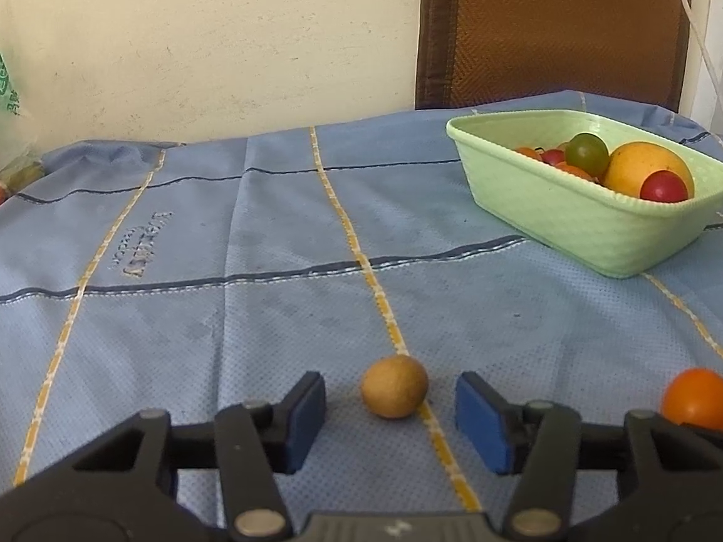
Taking the orange fruit located at (697, 396) as reference, the small brown fruit located at (394, 385) appears on the left side in the photo.
From the orange fruit located at (697, 396), the spot where the blue cloth located at (227, 286) is lies, in the camera's frame, 193mm to the left, 38mm up and 82mm forward.
Moving the green basket located at (621, 235) over to the small brown fruit located at (394, 385) requires a horizontal shift in the frame to the left.
Which way the green tomato located at (586, 150) moves to reach the blue cloth located at (227, 286), left or right in the image: left.
Relative to the small brown fruit located at (394, 385), the blue cloth located at (227, 286) in camera depth is farther.
Judged by distance to the camera, the green tomato located at (586, 150) versus the orange fruit located at (697, 396) is farther.
the green basket located at (621, 235) is the destination; in depth from the camera, the orange fruit located at (697, 396) goes farther
